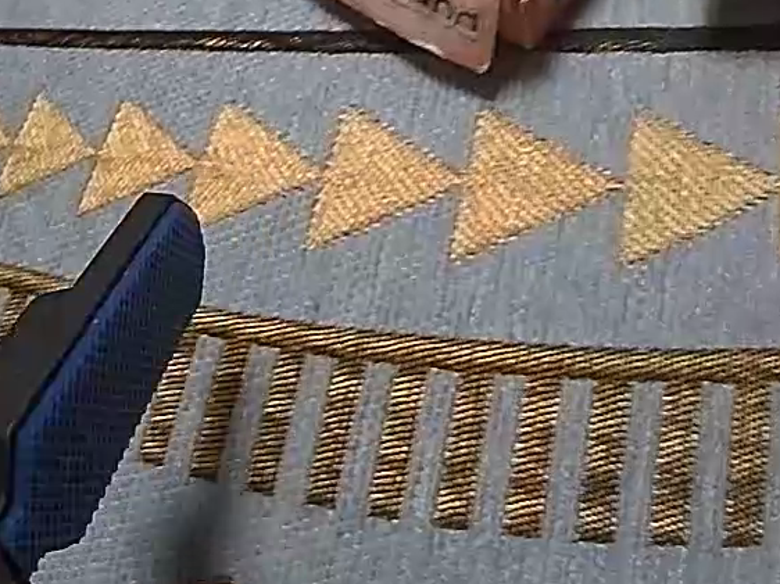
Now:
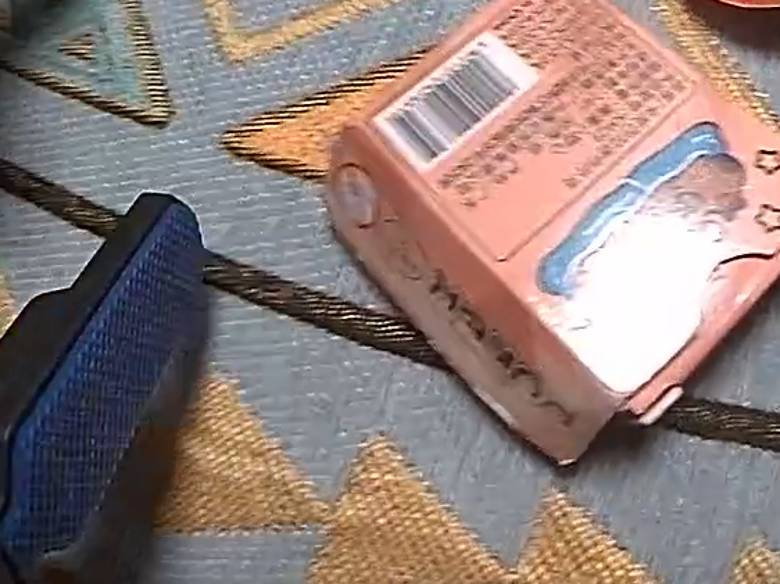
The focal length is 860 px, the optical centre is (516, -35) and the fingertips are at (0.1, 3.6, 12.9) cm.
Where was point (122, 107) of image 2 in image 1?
out of view
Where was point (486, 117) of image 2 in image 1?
out of view
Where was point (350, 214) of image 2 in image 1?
out of view
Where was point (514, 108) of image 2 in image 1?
out of view
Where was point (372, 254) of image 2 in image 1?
out of view
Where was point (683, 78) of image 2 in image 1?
out of view
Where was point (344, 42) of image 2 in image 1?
out of view
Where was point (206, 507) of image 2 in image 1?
[229, 197]
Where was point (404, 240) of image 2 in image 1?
out of view
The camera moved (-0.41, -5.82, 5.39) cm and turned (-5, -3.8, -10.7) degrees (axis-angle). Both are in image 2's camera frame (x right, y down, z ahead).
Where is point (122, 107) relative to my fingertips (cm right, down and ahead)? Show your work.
In image 1: out of view, so can't triangulate
Depth ≈ 14.4 cm
Right of the camera ≈ -7.2 cm
Down from the camera ≈ 2.6 cm
Offset = (right, down, depth) - fingertips = (-7.2, 2.6, 14.4) - (0.1, 3.6, 12.9) = (-7.3, -1.0, 1.5) cm
Would closing now pinch that exact spot? no
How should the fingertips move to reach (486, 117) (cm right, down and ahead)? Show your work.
In image 1: out of view, so can't triangulate
Depth ≈ 11.2 cm
Right of the camera = (x - centre x) * depth / focal length = (486 - 516) * 11.2 / 860 = -0.4 cm
Down from the camera = (y - centre y) * depth / focal length = (117 - (-35)) * 11.2 / 860 = 2.0 cm
Offset = (right, down, depth) - fingertips = (-0.4, 2.0, 11.2) - (0.1, 3.6, 12.9) = (-0.5, -1.6, -1.7) cm
Would closing now pinch that exact spot? no
